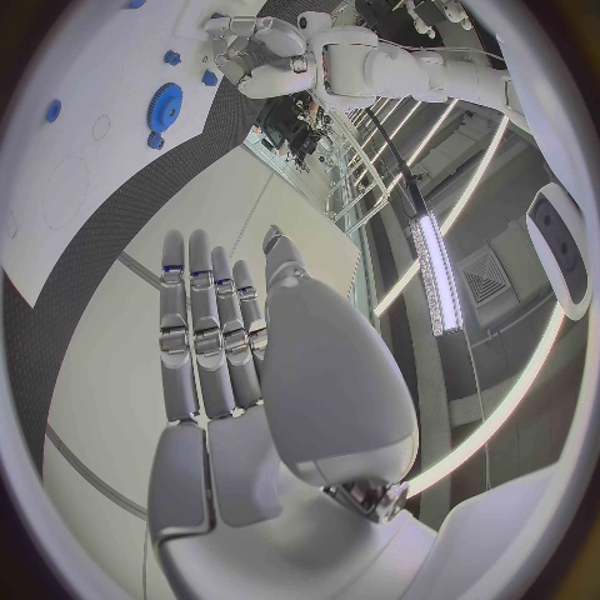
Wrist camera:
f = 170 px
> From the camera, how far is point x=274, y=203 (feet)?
3.8
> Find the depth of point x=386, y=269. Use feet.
7.9
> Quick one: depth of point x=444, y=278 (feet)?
1.5
